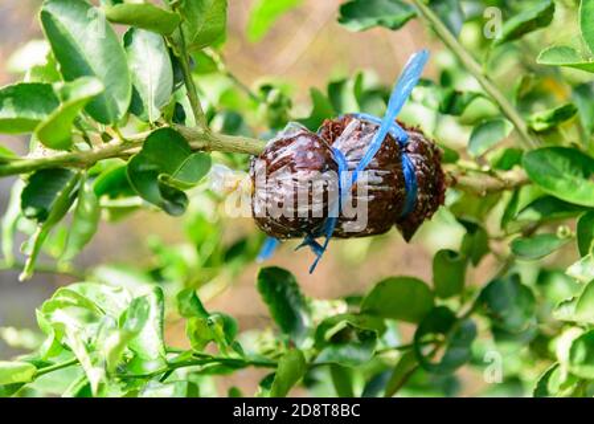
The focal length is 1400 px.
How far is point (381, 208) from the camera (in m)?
0.74
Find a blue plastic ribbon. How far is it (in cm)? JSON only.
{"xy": [367, 159], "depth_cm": 73.1}
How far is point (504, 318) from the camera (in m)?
0.91
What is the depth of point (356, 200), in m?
0.74
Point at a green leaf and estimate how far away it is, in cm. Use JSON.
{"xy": [150, 70], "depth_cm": 73.2}
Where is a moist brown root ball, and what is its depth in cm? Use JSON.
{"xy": [371, 183], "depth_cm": 73.7}
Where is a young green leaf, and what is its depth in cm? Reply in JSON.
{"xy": [48, 219], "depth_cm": 72.8}
